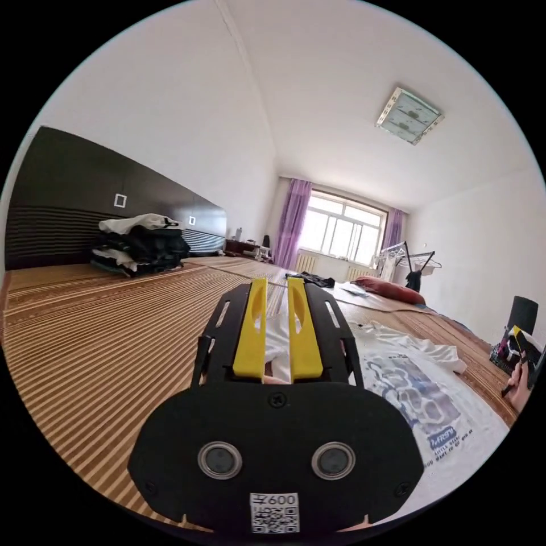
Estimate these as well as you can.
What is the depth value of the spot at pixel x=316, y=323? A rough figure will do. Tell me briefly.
The spot at pixel x=316, y=323 appears at a camera distance of 8cm.
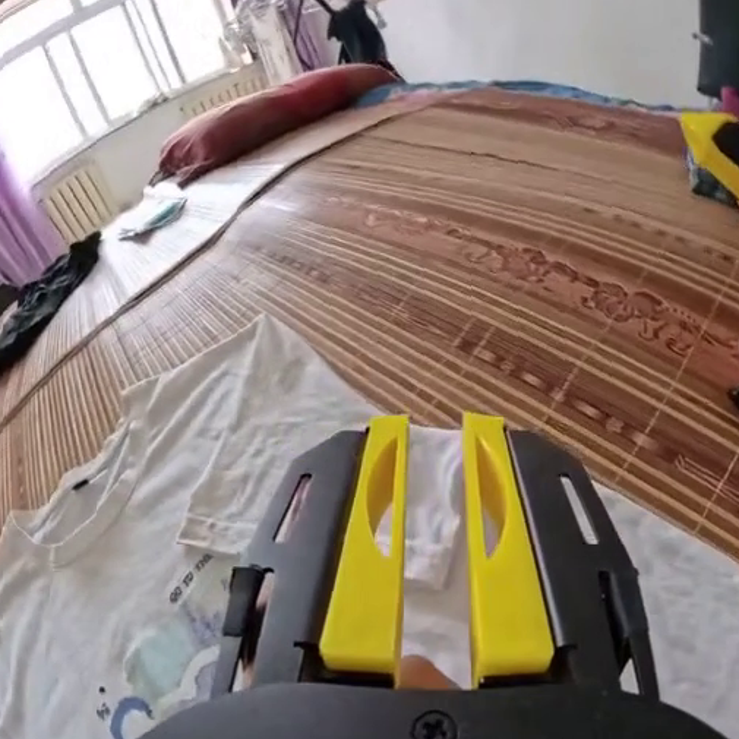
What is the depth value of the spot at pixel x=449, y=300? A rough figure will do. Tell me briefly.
The spot at pixel x=449, y=300 appears at a camera distance of 38cm.
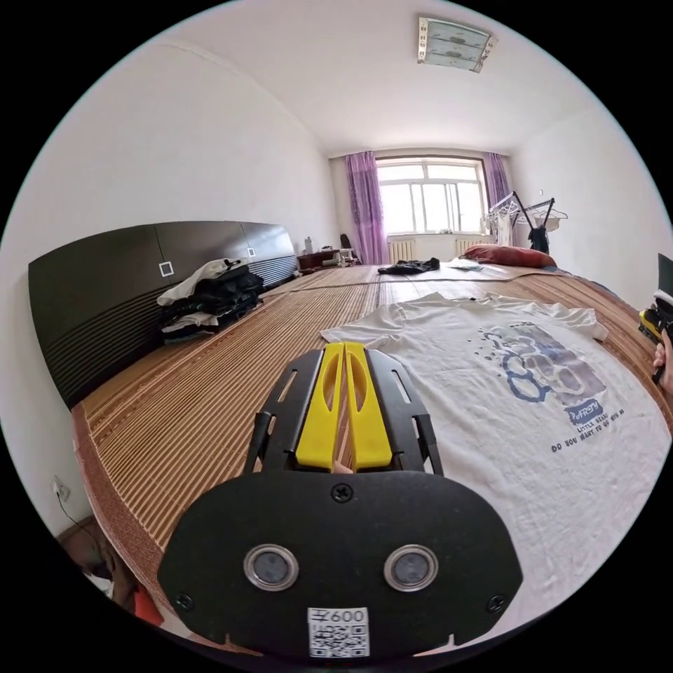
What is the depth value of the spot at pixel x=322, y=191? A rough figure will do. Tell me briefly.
The spot at pixel x=322, y=191 appears at a camera distance of 300cm.
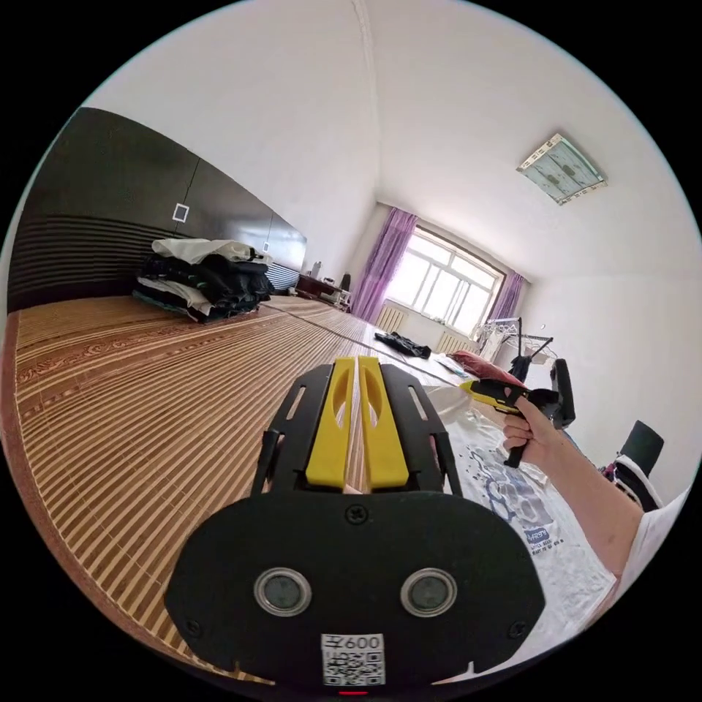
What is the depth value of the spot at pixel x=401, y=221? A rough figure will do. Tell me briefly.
The spot at pixel x=401, y=221 appears at a camera distance of 371cm.
